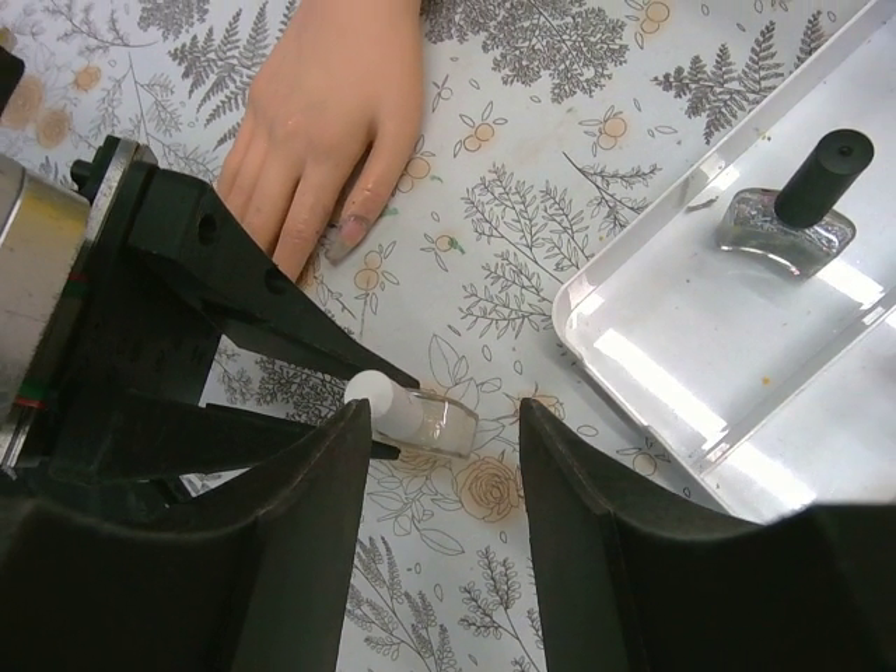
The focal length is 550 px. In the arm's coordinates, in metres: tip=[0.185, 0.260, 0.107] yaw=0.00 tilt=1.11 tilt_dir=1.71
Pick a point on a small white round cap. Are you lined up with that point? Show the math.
Small white round cap: pixel (396, 412)
Where the gripper would land if lowered vertically: (505, 432)
Error right in the image ~ -0.017 m
Error up in the image ~ 0.001 m
Image right, in the arm's axes = (cos(yaw), sin(yaw)) = (cos(0.00), sin(0.00)) = (1.000, 0.000)
Image up, in the arm's axes = (-sin(yaw), cos(yaw)) = (0.000, 1.000)
Move = error right * image right + error up * image up = -0.017 * (1.000, 0.000) + 0.001 * (0.000, 1.000) = (-0.017, 0.001) m
Goal = tip + move = (0.185, 0.260) + (-0.017, 0.001) = (0.168, 0.261) m
Distance to move = sqrt((-0.017)**2 + 0.001**2) = 0.017 m
Lined up (within 0.02 m)? 0.017 < 0.02, so yes
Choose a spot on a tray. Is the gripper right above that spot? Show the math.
Tray: pixel (758, 371)
Where the gripper would land if lowered vertically: (505, 432)
Error right in the image ~ 0.101 m
Error up in the image ~ 0.022 m
Image right, in the arm's axes = (cos(yaw), sin(yaw)) = (cos(0.00), sin(0.00)) = (1.000, 0.000)
Image up, in the arm's axes = (-sin(yaw), cos(yaw)) = (0.000, 1.000)
Move = error right * image right + error up * image up = 0.101 * (1.000, 0.000) + 0.022 * (0.000, 1.000) = (0.101, 0.022) m
Goal = tip + move = (0.185, 0.260) + (0.101, 0.022) = (0.286, 0.282) m
Distance to move = sqrt(0.101**2 + 0.022**2) = 0.103 m
Lined up (within 0.02 m)? 0.103 >= 0.02, so no
